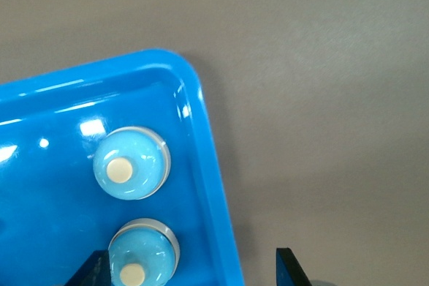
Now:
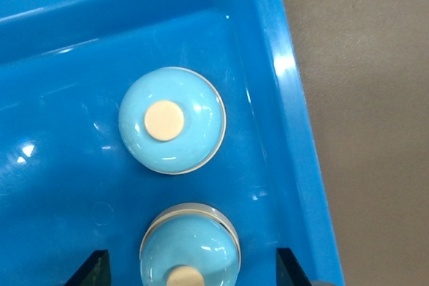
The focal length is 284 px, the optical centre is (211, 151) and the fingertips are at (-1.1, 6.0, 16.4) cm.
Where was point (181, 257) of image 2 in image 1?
[132, 257]
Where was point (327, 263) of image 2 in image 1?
[231, 268]
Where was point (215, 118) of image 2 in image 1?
[158, 162]
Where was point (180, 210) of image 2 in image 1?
[136, 224]
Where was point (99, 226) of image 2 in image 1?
[82, 231]
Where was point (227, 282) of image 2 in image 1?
[163, 274]
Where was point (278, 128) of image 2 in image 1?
[199, 170]
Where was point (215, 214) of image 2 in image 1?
[160, 227]
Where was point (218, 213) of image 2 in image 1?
[163, 226]
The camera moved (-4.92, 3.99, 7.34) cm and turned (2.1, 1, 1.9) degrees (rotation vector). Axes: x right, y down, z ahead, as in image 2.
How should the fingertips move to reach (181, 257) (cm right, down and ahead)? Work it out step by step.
In image 1: (132, 257)
Lens distortion: small
Corrected for the turn = (132, 257) rotated by (-2.1, -1, -1.9) degrees = (129, 272)
Shift in x = 129 - 181 = -52 px
Pixels from centre = 129 - 211 = -82 px
Depth = (focal length × move right - pixels from centre × move ahead) / shift = (284 × (-4.92) - (-82) × 7.34) / (-52) = (-1397.28 - (-601.88)) / (-52) = -795.4 / (-52) = 15.3 cm
Right of the camera = (x - centre x) × depth / focal length = (181 - 211) × 15.3 / 284 = -1.6 cm
Down from the camera = (y - centre y) × depth / focal length = (257 - 151) × 15.3 / 284 = 5.7 cm
Offset = (right, down, depth) - fingertips = (-1.6, 5.7, 15.3) - (-1.1, 6.0, 16.4) = (-0.5, -0.3, -1.1) cm
Would the fingertips close on that exact spot? yes
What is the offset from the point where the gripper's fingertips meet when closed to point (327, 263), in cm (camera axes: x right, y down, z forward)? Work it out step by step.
In image 1: (231, 268)
Lens distortion: small
Corrected for the turn = (231, 268) rotated by (-2.1, -1, -1.9) degrees = (230, 280)
Shift in x = 230 - 327 = -97 px
Pixels from centre = 230 - 211 = 19 px
Depth = (focal length × move right - pixels from centre × move ahead) / shift = (284 × (-4.92) - 19 × 7.34) / (-97) = (-1397.28 - 139.46) / (-97) = -1536.74 / (-97) = 15.8 cm
Right of the camera ≈ 6.6 cm
Down from the camera ≈ 6.4 cm
Offset = (right, down, depth) - fingertips = (6.6, 6.4, 15.8) - (-1.1, 6.0, 16.4) = (7.7, 0.4, -0.6) cm
Would the fingertips close on that exact spot? no
